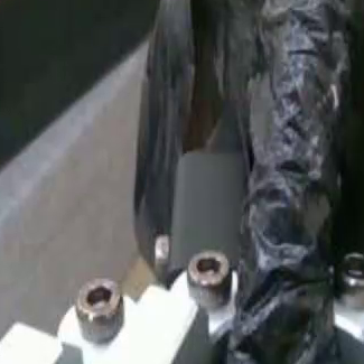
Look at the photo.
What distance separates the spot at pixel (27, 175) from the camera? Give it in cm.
45.7

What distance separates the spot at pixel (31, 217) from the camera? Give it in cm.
46.4

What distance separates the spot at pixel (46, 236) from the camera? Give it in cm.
48.1

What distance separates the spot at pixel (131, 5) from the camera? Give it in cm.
51.3

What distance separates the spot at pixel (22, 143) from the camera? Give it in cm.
45.3

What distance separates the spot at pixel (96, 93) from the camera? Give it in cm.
50.8

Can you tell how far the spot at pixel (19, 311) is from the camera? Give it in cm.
46.8

